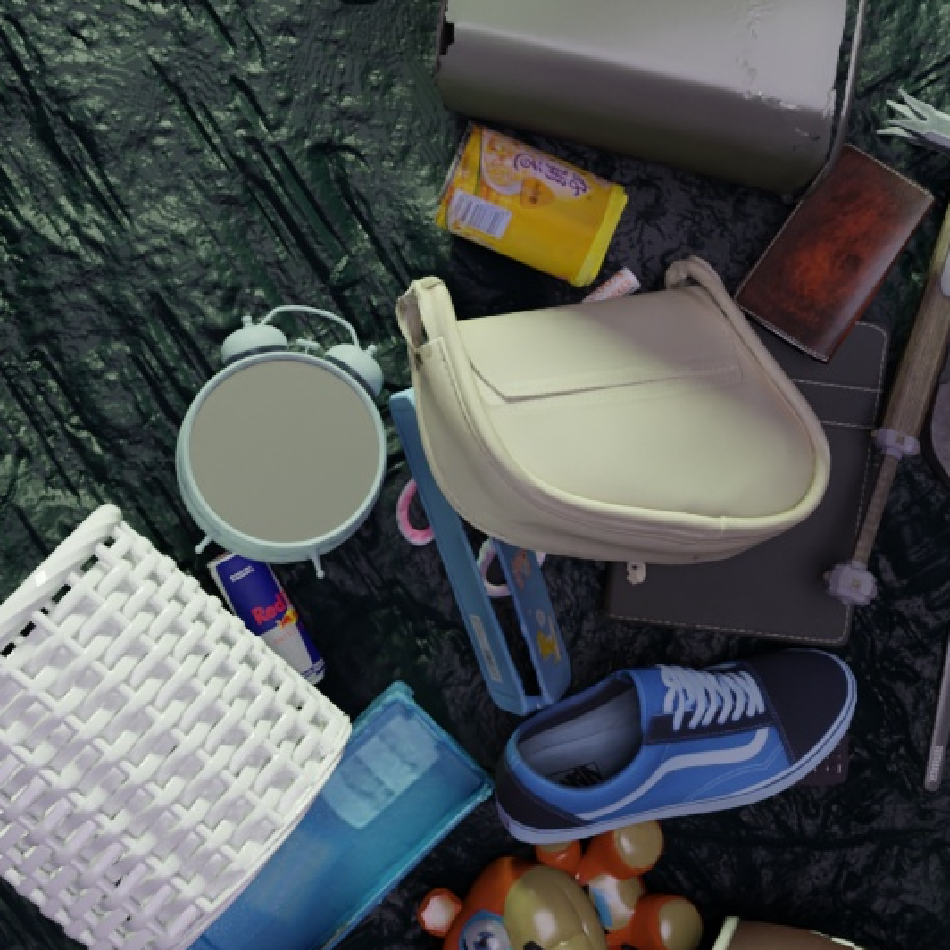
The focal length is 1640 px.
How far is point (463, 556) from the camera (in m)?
0.951
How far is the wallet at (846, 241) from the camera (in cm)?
100.2
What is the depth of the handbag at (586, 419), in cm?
95.5
